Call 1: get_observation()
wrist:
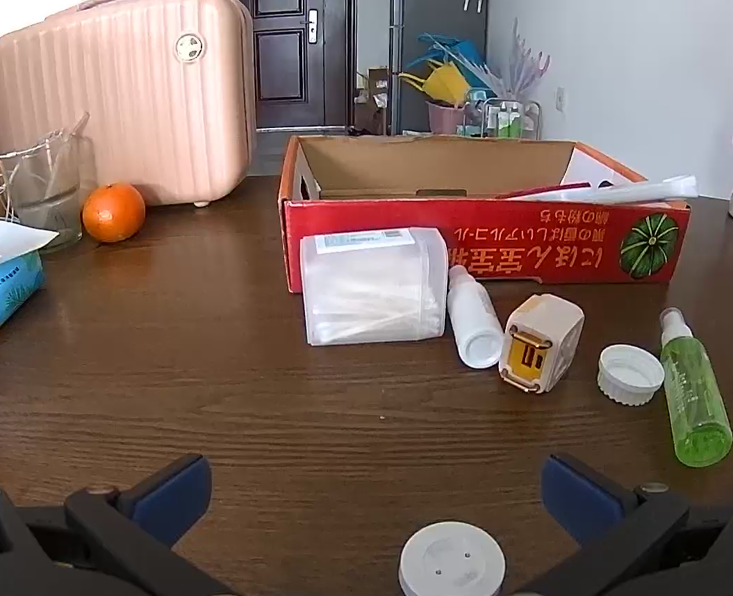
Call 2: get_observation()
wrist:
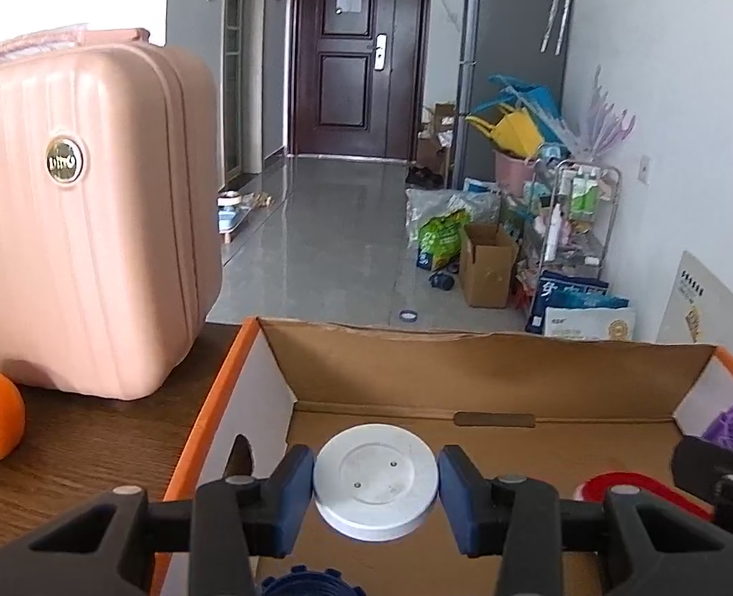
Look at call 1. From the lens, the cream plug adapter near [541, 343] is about 25.7 centimetres away.
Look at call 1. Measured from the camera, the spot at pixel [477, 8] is 263.5 centimetres away.
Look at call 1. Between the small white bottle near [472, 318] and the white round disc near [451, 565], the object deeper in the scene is the small white bottle.
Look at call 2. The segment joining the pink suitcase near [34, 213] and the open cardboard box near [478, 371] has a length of 29.0 centimetres.
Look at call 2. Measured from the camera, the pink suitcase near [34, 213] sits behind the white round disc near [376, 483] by 11.7 centimetres.
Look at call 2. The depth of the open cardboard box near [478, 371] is 32.2 centimetres.
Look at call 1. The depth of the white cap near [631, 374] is 26.5 centimetres.
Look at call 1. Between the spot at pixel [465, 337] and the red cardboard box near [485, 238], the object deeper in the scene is the red cardboard box near [485, 238].
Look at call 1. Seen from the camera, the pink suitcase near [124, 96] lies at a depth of 45.6 centimetres.
